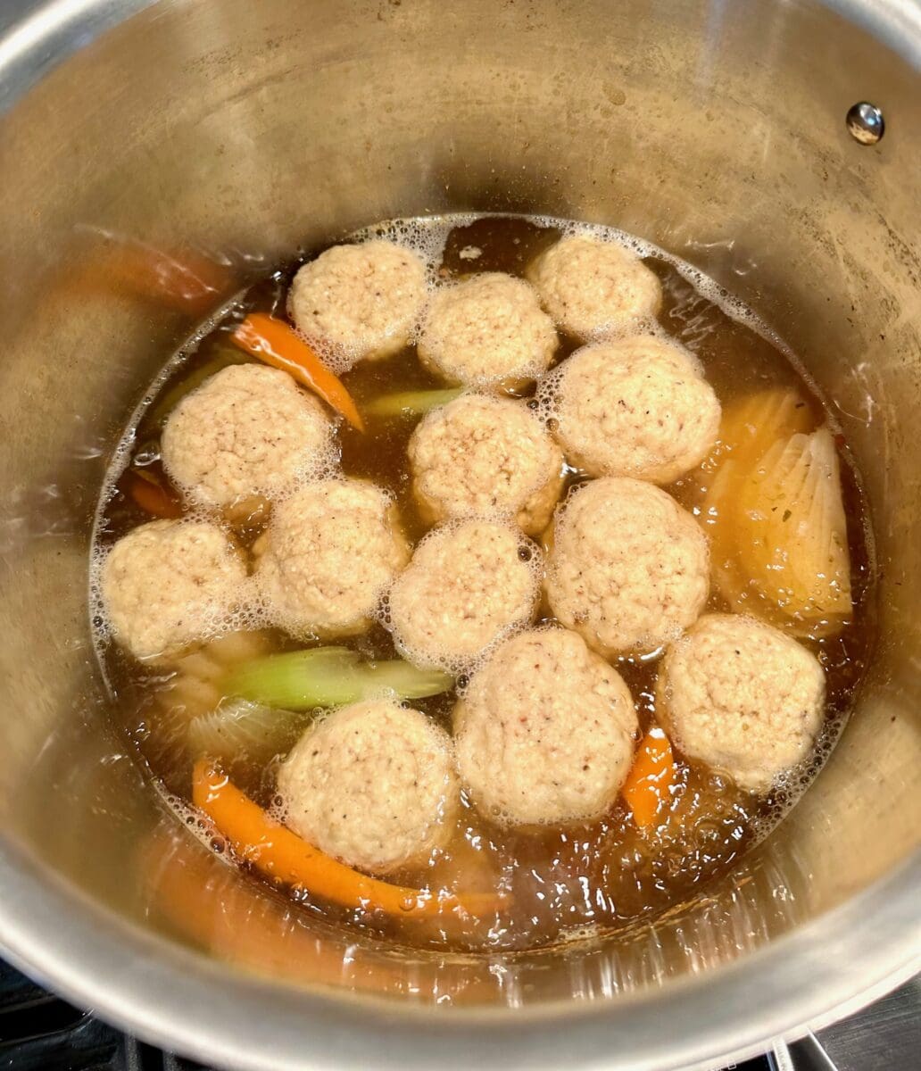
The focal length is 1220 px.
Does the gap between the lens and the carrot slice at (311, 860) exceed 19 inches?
no
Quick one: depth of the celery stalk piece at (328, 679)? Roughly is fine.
15 inches
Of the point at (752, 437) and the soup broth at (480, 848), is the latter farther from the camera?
no
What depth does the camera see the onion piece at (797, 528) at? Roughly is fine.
16 inches
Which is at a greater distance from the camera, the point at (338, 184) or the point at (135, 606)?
the point at (338, 184)
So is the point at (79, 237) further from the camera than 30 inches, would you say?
no
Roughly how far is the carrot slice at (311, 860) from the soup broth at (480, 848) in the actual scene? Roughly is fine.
2 inches
